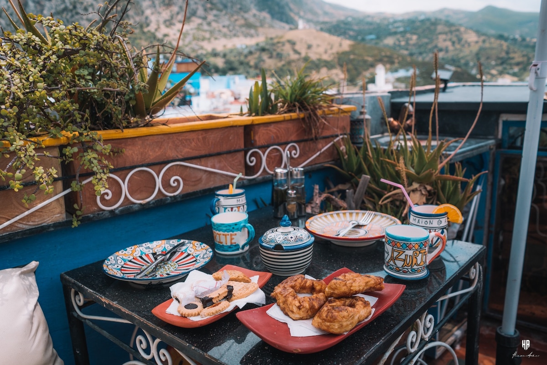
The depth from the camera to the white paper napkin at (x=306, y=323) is 96.9 cm.
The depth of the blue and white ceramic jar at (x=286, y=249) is 114.6 cm.
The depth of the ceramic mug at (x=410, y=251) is 113.1 cm.
